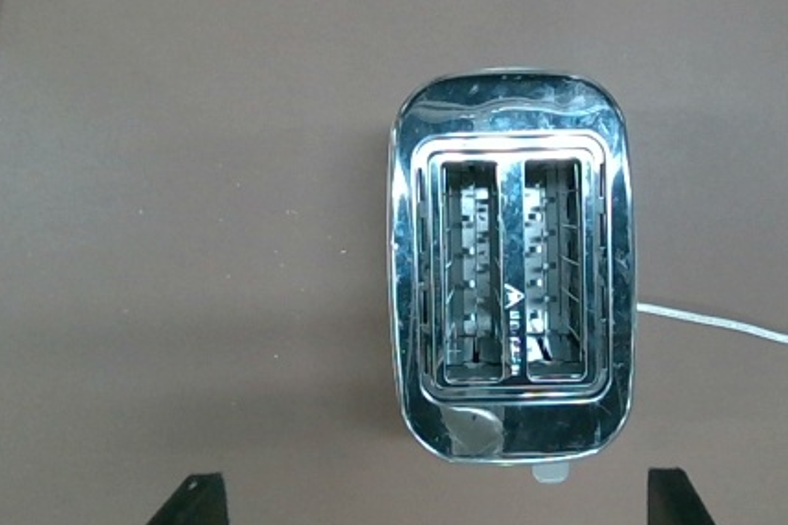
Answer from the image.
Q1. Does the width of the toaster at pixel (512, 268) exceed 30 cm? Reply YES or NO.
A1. NO

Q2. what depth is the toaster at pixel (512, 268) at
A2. The depth is 45.4 cm.

